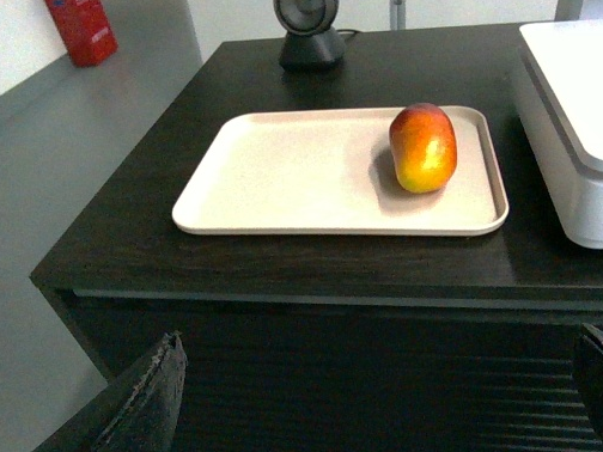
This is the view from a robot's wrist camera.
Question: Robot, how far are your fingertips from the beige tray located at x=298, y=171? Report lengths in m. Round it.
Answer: 0.41m

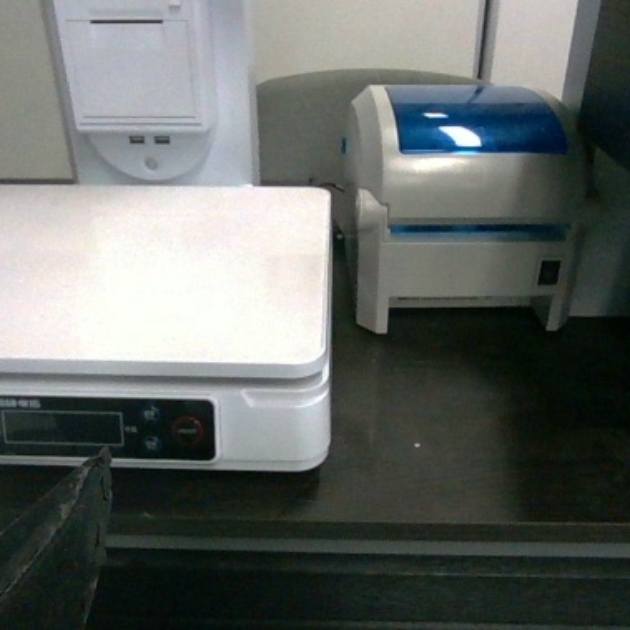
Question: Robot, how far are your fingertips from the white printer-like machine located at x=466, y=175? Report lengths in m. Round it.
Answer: 0.41m

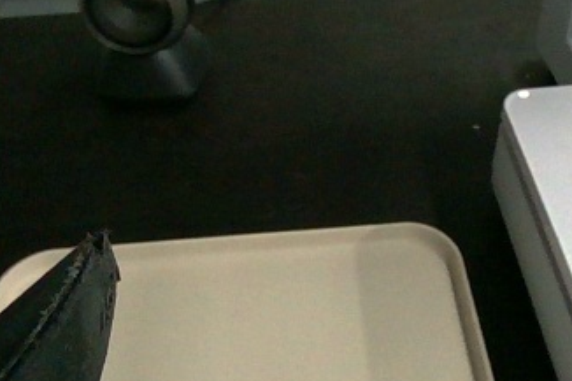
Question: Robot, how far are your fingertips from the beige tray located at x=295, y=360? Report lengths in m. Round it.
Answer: 0.34m

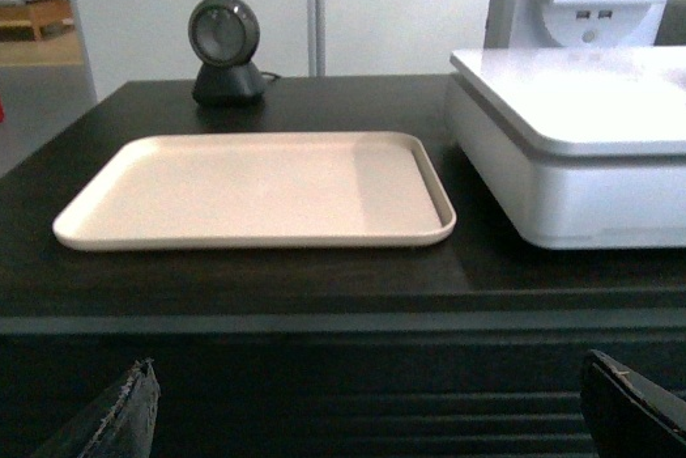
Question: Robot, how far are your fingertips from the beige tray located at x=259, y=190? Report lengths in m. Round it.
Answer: 0.38m

